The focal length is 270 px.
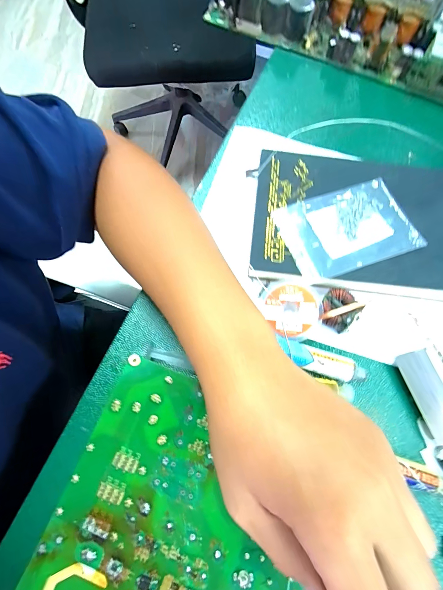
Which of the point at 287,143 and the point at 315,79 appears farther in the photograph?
the point at 315,79

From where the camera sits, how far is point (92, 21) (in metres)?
0.808

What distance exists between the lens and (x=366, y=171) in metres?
0.275

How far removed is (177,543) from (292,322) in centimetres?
16.9

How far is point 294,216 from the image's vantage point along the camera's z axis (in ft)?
0.845

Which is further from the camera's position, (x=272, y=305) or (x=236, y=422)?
(x=272, y=305)

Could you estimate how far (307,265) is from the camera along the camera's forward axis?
0.794 ft

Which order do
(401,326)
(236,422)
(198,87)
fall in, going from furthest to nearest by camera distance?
(198,87), (401,326), (236,422)

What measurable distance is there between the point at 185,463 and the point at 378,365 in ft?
0.580

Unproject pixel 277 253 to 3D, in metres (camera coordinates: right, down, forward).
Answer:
(0.050, -0.037, 0.246)

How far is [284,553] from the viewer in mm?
131

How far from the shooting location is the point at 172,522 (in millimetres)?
168

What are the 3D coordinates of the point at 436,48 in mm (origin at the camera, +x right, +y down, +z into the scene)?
(245, -280, 310)

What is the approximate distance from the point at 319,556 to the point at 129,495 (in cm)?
12.2

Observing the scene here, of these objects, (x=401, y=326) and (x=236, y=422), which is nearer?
(x=236, y=422)

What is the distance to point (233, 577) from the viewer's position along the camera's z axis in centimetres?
16.2

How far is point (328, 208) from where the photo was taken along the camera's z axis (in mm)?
261

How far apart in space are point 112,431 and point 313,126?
35.1 cm

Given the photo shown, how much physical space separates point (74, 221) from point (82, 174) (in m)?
0.038

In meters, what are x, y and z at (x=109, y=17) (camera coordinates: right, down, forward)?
(-0.325, -0.806, 0.790)

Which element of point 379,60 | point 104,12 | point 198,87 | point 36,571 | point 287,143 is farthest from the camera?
point 198,87

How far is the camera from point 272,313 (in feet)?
0.782

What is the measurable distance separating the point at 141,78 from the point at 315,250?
86.8cm
